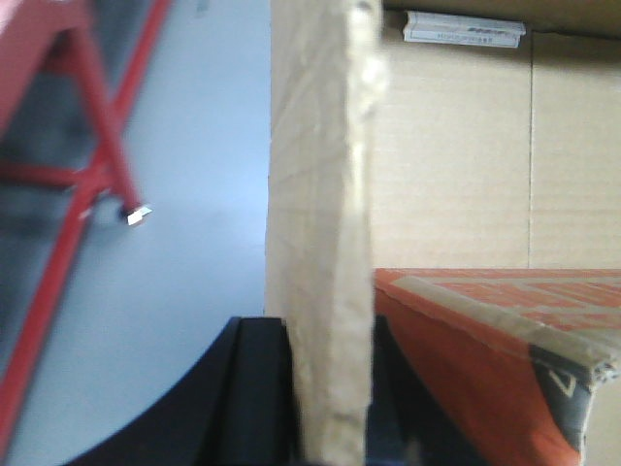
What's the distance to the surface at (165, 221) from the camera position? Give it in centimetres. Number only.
107.6

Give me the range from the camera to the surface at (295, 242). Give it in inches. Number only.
4.5

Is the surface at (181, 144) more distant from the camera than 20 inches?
yes

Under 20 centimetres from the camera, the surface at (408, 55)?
no

